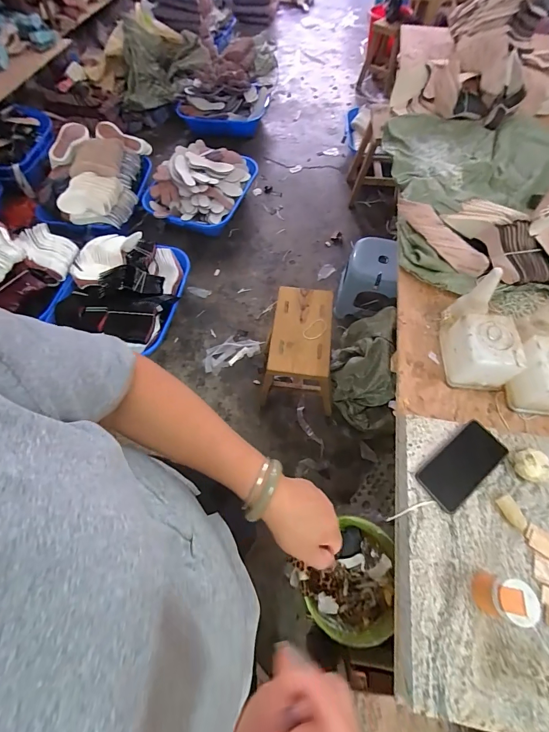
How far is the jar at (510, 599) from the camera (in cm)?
47.7
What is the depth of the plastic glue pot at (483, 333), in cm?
71.5
